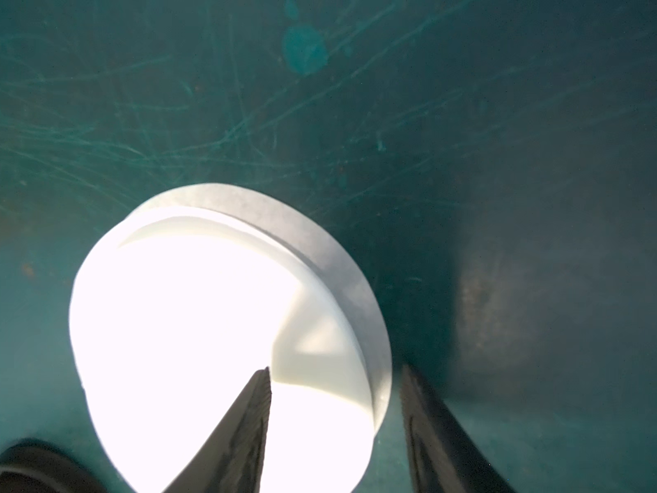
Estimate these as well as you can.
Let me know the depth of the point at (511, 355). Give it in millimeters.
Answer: Roughly 88 mm from the viewpoint.
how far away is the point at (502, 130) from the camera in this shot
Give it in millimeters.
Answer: Roughly 72 mm.
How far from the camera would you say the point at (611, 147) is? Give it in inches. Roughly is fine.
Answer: 3 in, roughly.
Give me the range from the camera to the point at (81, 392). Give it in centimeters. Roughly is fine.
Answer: Depth: 13 cm.
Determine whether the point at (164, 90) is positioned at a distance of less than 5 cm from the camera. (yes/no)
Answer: No
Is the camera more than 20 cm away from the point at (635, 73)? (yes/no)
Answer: No
